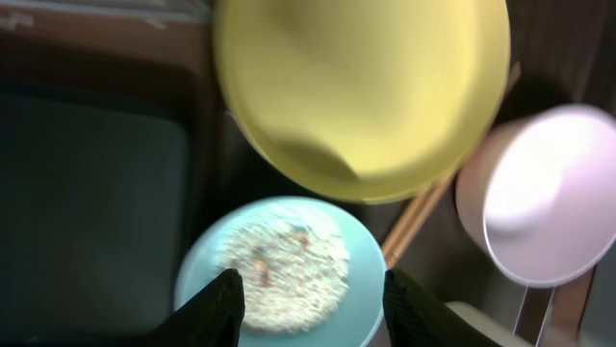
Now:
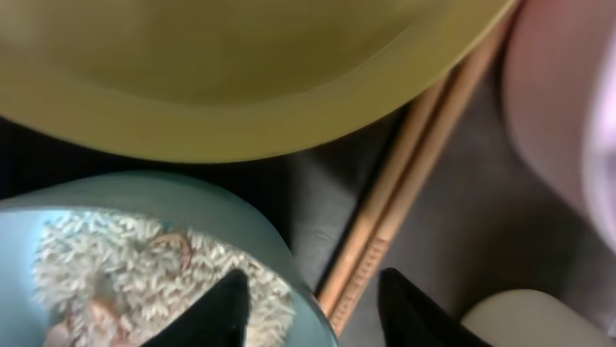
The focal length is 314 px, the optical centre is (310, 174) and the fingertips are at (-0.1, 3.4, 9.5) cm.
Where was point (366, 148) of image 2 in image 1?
[391, 211]
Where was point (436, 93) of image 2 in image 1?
[424, 194]
